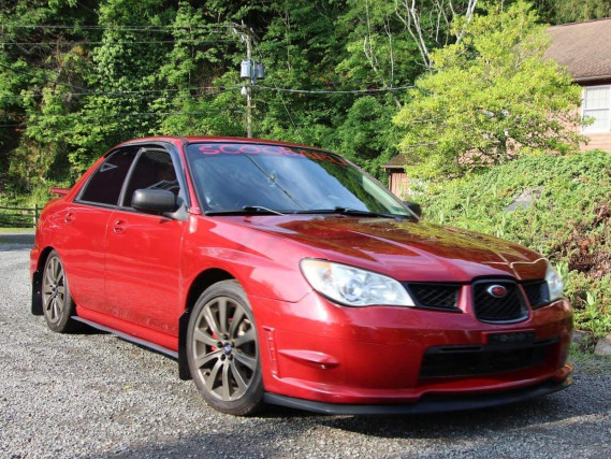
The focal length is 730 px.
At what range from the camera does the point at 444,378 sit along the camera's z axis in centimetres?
359

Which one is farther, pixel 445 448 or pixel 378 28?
pixel 378 28

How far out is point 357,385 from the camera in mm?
3512

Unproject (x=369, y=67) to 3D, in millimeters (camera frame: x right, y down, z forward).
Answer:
(3382, -8452, 38194)

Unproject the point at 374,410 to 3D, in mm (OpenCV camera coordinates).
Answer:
(330, 865, 3482)

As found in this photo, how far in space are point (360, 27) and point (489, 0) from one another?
21.8 feet

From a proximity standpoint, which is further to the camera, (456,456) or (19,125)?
(19,125)

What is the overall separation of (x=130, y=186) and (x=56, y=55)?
3564cm

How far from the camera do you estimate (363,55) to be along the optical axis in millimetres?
37544

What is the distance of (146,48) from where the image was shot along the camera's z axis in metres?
42.4

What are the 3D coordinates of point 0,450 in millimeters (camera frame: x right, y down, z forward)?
(-1423, 1038, 3542)

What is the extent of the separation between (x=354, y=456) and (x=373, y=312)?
68cm

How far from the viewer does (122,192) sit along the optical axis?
5.52m

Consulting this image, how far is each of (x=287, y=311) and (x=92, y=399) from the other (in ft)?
4.89

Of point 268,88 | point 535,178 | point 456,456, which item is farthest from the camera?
point 268,88

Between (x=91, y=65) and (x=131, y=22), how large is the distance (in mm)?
3258

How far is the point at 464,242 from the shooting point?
14.3ft

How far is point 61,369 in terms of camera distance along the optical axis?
5.16 meters

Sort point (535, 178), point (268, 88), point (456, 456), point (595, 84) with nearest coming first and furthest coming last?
point (456, 456), point (535, 178), point (595, 84), point (268, 88)

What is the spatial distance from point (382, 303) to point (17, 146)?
42.4 m

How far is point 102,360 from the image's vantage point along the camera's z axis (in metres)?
5.43

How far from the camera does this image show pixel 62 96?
40447 mm

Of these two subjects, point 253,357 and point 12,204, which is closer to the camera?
point 253,357
